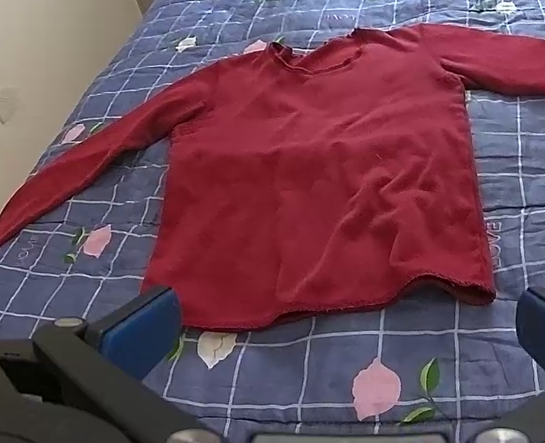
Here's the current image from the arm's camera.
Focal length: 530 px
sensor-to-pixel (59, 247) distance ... 65.7 centimetres
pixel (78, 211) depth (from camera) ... 69.3 centimetres
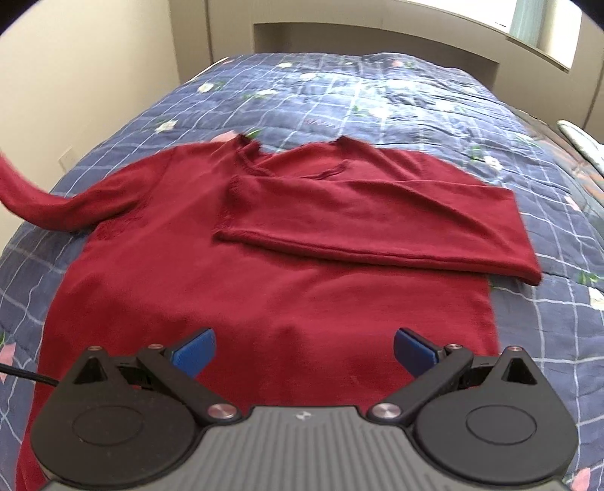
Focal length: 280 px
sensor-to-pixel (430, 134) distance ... 38.3 centimetres
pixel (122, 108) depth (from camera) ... 104.6 centimetres
